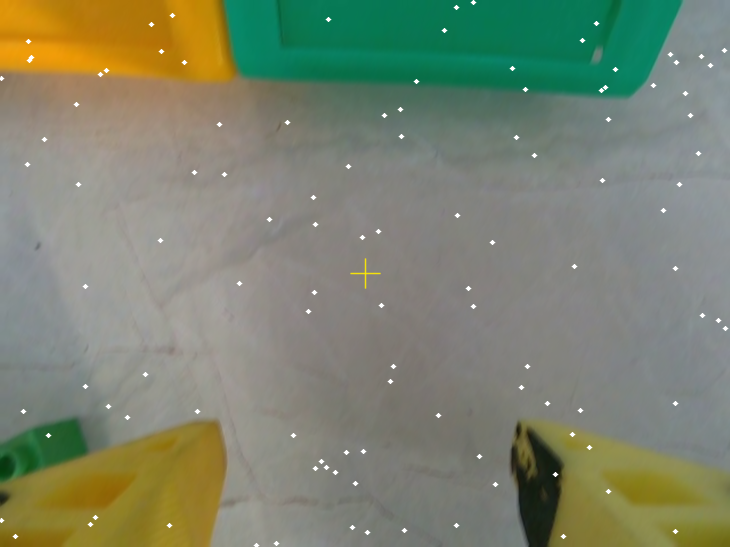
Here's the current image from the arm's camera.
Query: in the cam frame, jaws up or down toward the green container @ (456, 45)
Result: Up
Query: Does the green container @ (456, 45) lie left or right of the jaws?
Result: Right
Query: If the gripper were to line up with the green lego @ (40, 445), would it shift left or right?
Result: Left
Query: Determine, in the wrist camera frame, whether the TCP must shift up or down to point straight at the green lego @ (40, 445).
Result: Down
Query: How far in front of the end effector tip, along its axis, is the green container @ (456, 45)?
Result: 2.9 inches
